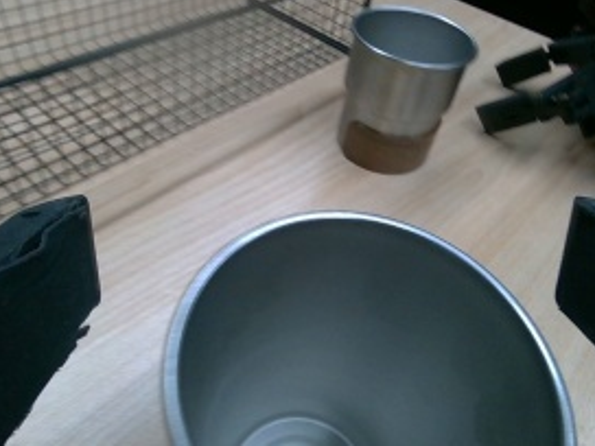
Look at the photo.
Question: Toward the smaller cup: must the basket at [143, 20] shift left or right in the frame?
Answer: right

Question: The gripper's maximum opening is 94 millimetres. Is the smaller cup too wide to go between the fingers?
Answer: no

